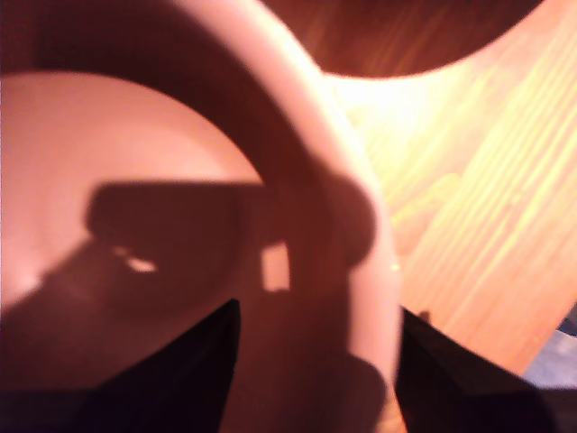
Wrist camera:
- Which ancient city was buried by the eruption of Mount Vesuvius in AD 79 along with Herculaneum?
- Pompeii
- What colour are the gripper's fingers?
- The gripper's fingers look black.
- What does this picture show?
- It shows a close-up from above of a round bowl-like container on a wooden surface, with a gripper at its rim.
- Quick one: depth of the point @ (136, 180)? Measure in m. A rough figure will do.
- About 0.17m.
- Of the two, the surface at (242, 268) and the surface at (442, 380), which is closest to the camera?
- The surface at (442, 380).
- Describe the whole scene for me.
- A large, round, pinkish bowl-like container fills the left side of the view, with dark shadows falling across its inside. It rests on a wooden surface with visible grain, and part of a dark, curved object shows at the top. The dark tips of a gripper reach in from the bottom edge.
